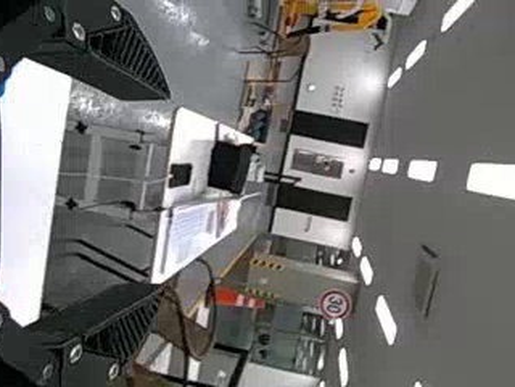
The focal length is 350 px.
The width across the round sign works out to 1.6 ft.
